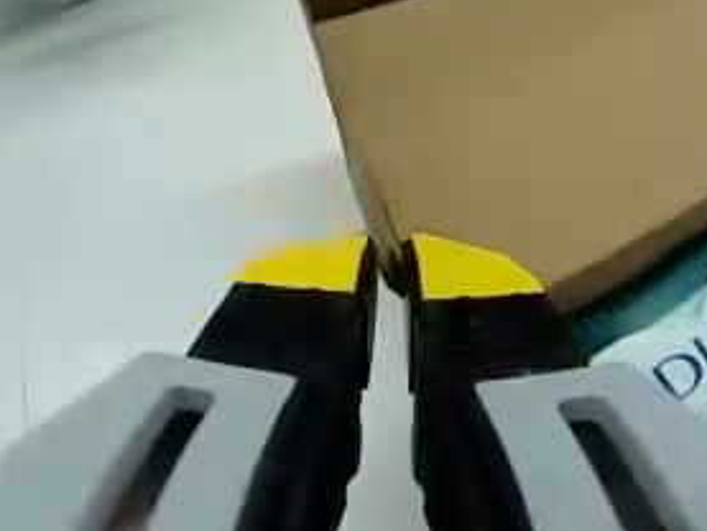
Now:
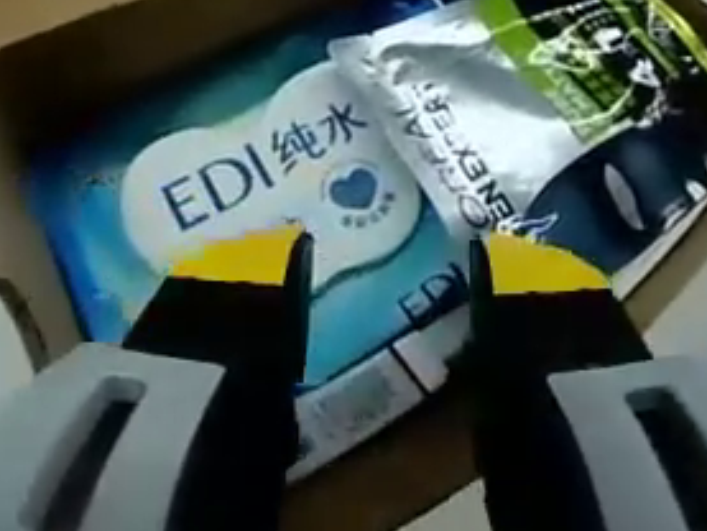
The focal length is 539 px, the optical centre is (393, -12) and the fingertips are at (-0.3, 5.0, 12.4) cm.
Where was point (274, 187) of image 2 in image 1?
out of view
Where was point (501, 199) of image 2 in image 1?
out of view
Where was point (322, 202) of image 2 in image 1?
out of view
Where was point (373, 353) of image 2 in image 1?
out of view
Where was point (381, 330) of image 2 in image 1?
out of view
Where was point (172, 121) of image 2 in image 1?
[617, 326]
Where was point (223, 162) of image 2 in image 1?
[674, 358]
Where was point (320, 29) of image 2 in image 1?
out of view
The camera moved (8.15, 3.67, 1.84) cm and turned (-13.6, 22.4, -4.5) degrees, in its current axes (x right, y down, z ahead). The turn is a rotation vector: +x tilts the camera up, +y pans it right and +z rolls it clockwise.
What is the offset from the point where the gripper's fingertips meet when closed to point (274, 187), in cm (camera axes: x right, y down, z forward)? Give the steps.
Match in image 1: out of view, so can't triangulate
Estimated depth ≈ 16.5 cm
Right of the camera ≈ -3.9 cm
Down from the camera ≈ 6.5 cm
From the fingertips = (right, down, depth) − fingertips = (-3.9, 6.5, 16.5) − (-0.3, 5.0, 12.4) = (-3.6, 1.5, 4.1) cm
If I closed now, would that point be between the fingertips? no
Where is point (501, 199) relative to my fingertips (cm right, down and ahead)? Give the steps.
Match in image 1: out of view, so can't triangulate
Estimated depth ≈ 15.8 cm
Right of the camera ≈ 3.4 cm
Down from the camera ≈ 6.6 cm
From the fingertips = (right, down, depth) − fingertips = (3.4, 6.6, 15.8) − (-0.3, 5.0, 12.4) = (3.7, 1.6, 3.4) cm
If I closed now, would that point be between the fingertips? no
